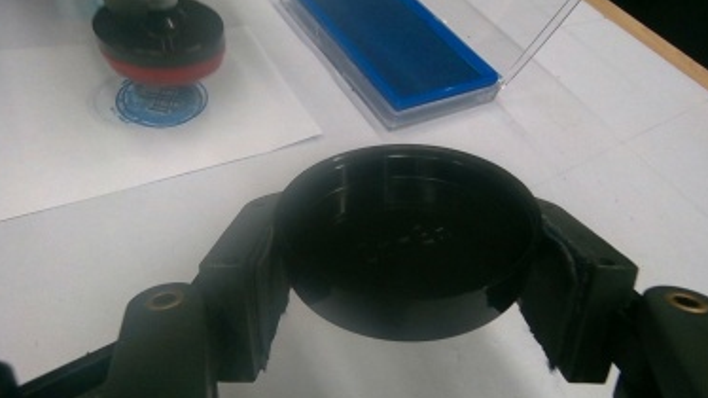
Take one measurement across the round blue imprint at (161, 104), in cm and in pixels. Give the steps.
True size ≈ 4.1 cm
Endpoints: (116, 102), (204, 107)
Size in pixels = √((204 - 116)² + (107 - 102)²) = 88 px
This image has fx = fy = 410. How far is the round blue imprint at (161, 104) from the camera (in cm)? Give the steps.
Depth = focal length × true size / size in pixels = 410 × 4.1 / 88 = 19.1 cm
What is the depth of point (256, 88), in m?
0.225
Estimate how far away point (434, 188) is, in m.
0.128
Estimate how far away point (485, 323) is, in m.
0.085
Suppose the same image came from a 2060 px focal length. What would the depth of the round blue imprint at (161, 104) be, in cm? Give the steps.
Depth = focal length × true size / size in pixels = 2060 × 4.1 / 88 = 96.0 cm
